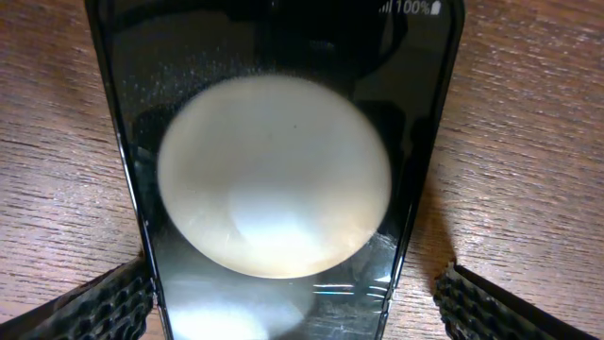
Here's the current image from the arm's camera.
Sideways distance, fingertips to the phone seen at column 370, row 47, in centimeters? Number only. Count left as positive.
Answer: -1.6
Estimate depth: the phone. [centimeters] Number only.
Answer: 6.6
